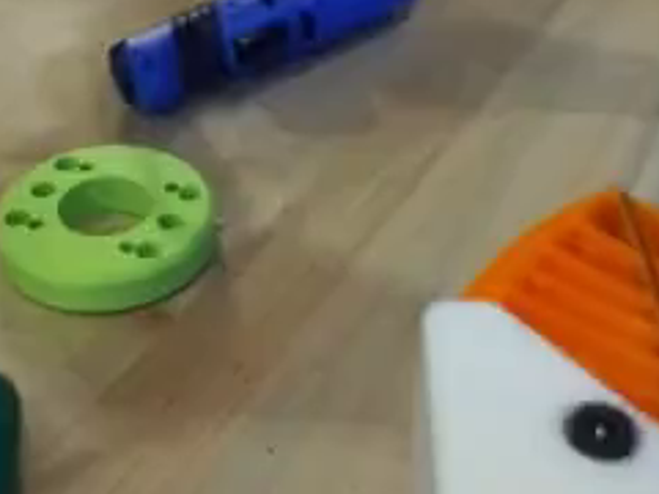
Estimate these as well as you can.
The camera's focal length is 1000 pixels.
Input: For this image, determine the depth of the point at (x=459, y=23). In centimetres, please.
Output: about 59.1 centimetres
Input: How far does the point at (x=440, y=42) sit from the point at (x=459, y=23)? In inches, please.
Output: about 1.1 inches
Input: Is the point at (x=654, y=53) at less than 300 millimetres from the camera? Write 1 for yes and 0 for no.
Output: 0
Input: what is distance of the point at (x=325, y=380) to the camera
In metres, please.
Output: about 0.376 metres
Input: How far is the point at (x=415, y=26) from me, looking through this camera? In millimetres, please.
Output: about 585 millimetres
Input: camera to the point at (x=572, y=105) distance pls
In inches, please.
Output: about 20.7 inches
